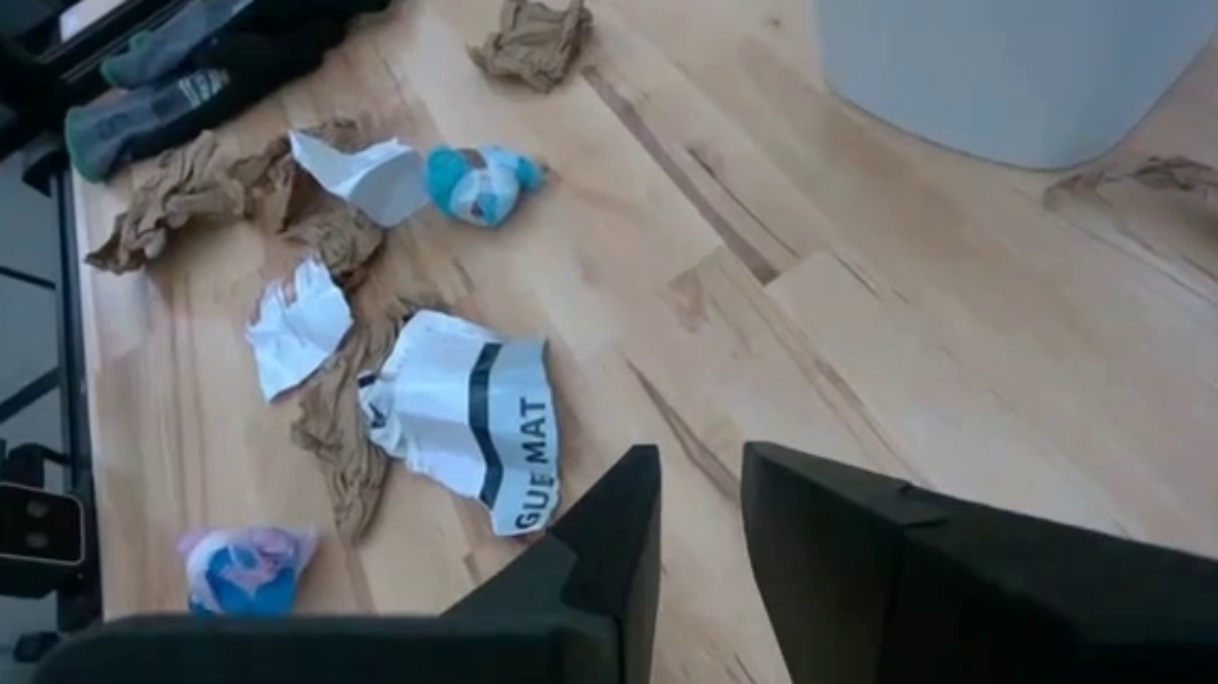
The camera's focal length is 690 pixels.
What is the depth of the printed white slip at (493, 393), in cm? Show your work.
Actual size ≈ 8.0 cm
Opposite edges: (434, 476), (535, 337)
Apparent size = √((535 - 434)² + (476 - 337)²) = 172 px
Depth = focal length × actual size / apparent size = 690 × 8.0 / 172 = 32.1 cm
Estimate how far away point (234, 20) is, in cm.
49.7
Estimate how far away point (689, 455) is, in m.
0.290
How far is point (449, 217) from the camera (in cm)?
39.4
